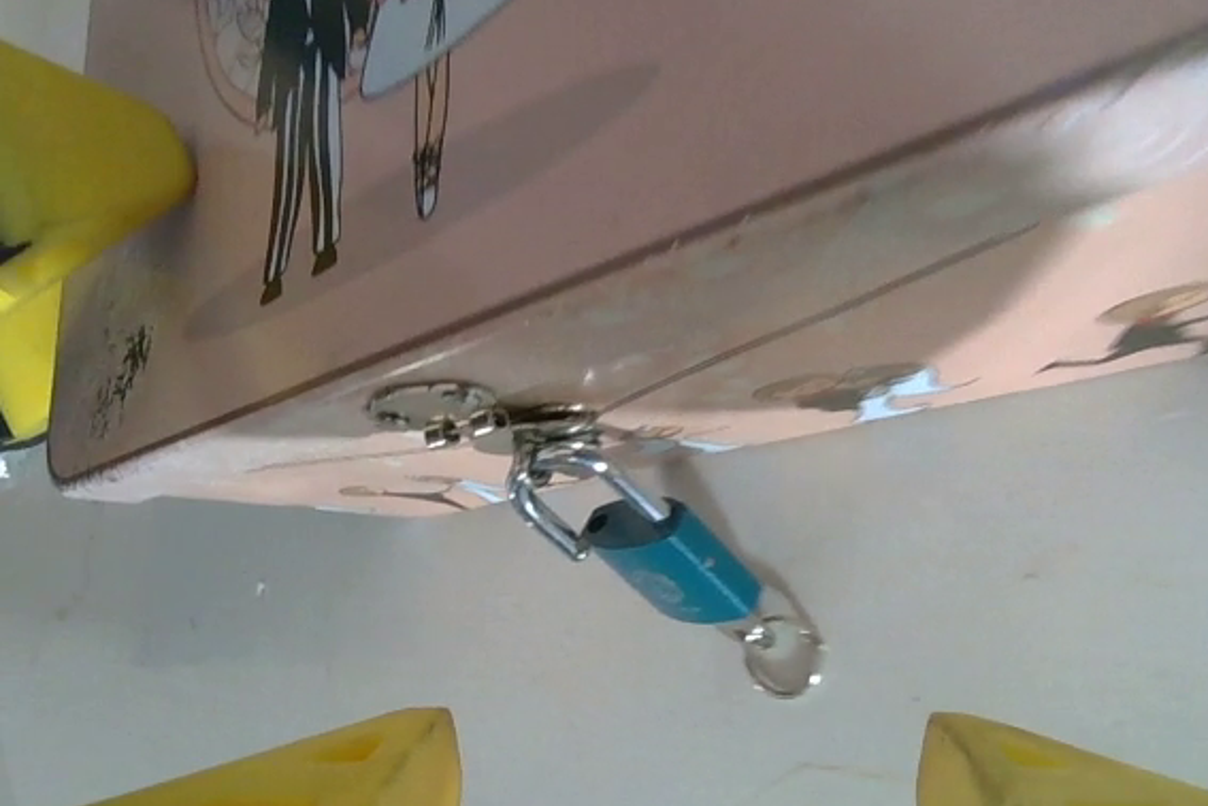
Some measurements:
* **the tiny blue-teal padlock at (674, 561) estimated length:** 3 centimetres
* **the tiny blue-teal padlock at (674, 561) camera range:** 14 centimetres
